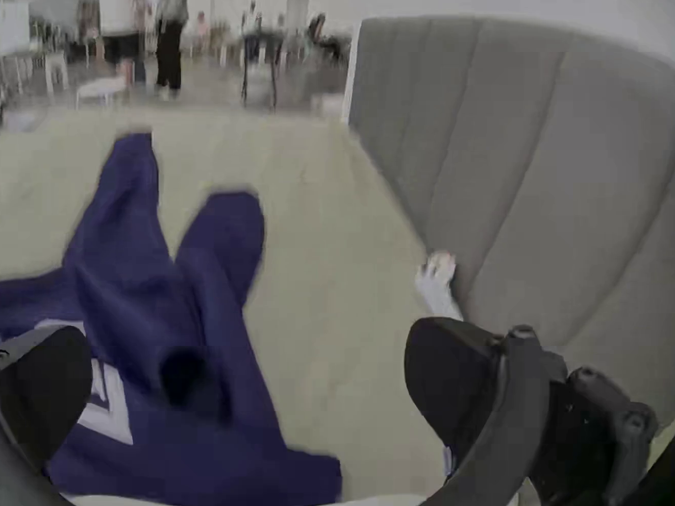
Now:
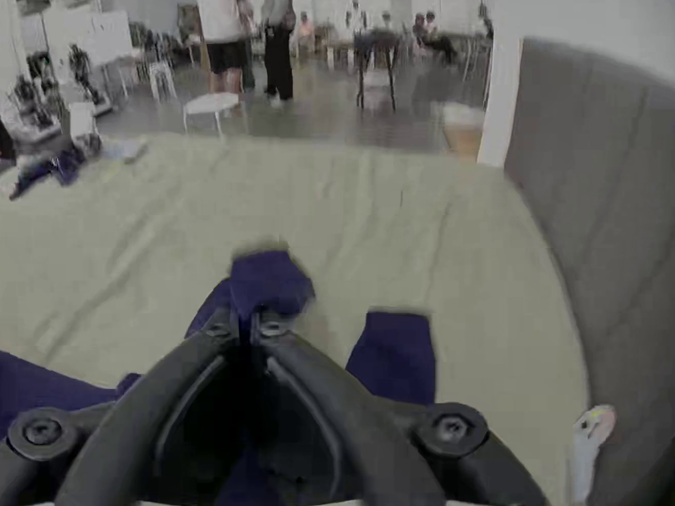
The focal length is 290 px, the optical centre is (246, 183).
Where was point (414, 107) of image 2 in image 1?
[296, 99]
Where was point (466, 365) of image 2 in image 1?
[292, 231]
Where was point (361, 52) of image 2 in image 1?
[249, 46]
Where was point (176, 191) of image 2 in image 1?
[67, 143]
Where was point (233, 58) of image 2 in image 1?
[127, 51]
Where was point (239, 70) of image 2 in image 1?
[132, 59]
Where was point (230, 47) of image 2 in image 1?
[125, 41]
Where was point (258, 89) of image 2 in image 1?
[149, 82]
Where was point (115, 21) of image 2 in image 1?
[16, 12]
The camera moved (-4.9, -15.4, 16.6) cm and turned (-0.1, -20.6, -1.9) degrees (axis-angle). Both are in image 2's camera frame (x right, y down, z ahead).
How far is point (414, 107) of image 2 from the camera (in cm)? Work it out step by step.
Match in image 1: (296, 99)
Lens distortion: too large to triangulate
Depth ≈ 276.8 cm
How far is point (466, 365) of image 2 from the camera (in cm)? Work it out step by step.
Match in image 1: (292, 231)
Lens distortion: too large to triangulate
Depth ≈ 26.0 cm
